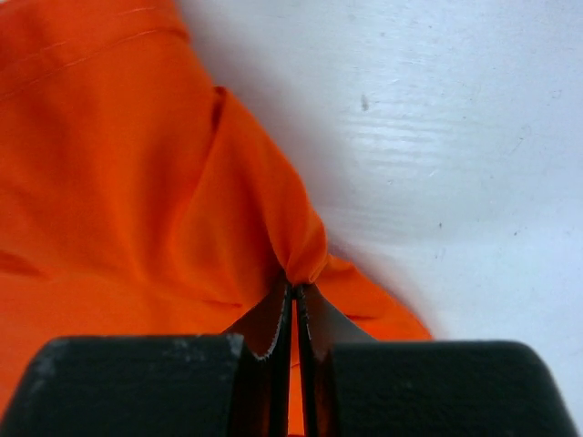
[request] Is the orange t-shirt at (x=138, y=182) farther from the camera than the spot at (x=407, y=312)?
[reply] no
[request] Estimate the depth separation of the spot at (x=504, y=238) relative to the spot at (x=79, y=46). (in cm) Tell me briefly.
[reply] Around 5.6 cm, I think.
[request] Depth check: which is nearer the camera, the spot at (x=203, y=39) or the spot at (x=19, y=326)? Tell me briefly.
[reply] The spot at (x=203, y=39).
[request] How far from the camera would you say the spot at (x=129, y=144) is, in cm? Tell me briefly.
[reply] The depth is 11.9 cm.
